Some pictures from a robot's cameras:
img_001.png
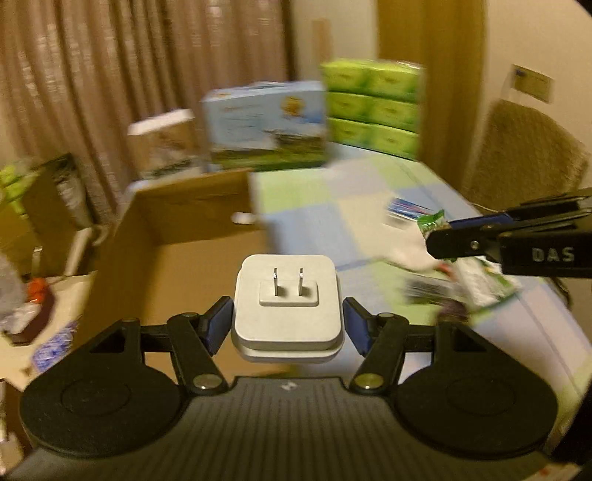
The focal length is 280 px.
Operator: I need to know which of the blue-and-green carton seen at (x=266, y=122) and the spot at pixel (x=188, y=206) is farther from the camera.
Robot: the blue-and-green carton seen at (x=266, y=122)
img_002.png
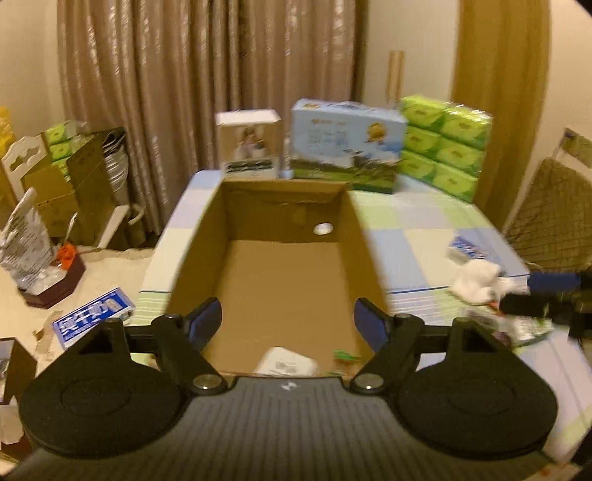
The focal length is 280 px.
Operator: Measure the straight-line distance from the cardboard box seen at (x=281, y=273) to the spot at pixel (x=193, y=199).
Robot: around 12.8 inches
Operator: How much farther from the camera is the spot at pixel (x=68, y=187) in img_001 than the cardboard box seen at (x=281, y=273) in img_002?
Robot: 24.7 inches
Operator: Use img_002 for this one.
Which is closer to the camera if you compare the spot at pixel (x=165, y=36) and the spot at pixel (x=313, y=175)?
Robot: the spot at pixel (x=313, y=175)
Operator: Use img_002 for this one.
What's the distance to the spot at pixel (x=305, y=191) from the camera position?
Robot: around 17.9 inches
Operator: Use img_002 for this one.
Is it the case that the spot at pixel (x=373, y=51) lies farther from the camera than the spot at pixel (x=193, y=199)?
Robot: yes
